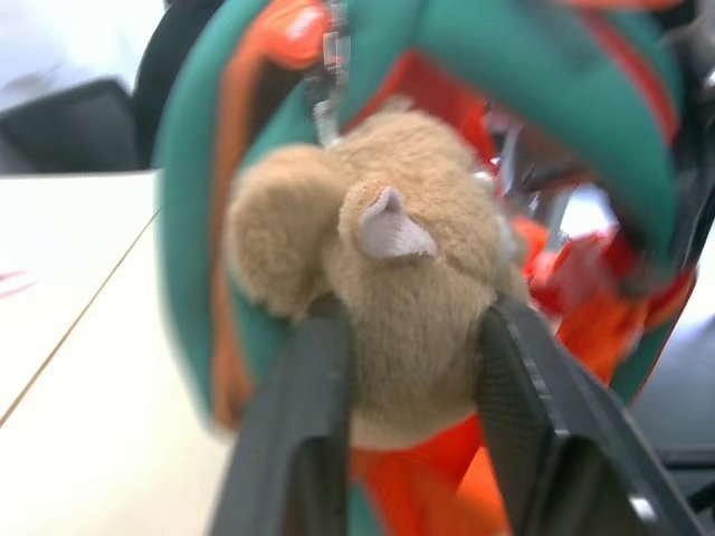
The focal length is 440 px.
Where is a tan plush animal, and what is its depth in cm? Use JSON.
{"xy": [381, 220], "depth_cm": 8.0}
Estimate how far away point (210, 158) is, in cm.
10.9
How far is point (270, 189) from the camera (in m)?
0.082
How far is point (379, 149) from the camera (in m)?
0.096
